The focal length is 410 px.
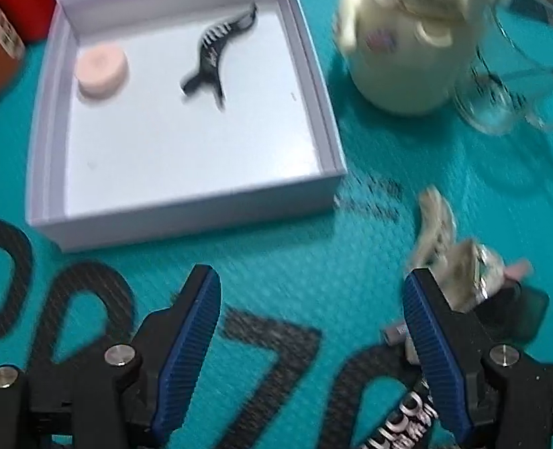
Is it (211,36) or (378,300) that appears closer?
(378,300)

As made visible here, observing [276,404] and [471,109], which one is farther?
[471,109]

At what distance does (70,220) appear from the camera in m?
0.251

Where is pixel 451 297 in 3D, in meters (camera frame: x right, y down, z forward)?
(0.112, 0.050, 0.247)

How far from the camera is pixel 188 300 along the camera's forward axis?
103 millimetres

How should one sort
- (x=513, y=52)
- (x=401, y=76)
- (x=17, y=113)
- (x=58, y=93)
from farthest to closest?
(x=17, y=113) → (x=58, y=93) → (x=401, y=76) → (x=513, y=52)

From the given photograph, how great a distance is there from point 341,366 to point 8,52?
16.06 inches

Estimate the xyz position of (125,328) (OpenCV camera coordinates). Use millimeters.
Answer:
(-111, 79, 284)

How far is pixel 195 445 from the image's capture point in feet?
0.849

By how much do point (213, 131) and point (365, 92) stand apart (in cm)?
13.0

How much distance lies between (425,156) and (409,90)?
2.46 inches

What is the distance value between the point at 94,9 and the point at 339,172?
0.933 feet

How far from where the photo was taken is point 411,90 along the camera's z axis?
11.39 inches

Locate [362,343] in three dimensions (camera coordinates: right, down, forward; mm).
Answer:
(60, 86, 282)

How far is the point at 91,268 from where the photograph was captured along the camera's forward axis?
297 millimetres

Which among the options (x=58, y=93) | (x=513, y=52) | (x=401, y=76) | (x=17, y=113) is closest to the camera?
(x=513, y=52)

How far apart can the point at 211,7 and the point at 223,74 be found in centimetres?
8.4

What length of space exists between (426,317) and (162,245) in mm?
240

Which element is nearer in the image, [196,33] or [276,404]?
[276,404]

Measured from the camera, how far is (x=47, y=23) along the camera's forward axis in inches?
13.81

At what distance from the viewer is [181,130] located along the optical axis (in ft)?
1.078

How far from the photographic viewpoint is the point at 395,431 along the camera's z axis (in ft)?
0.801

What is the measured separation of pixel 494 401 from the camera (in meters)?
0.068
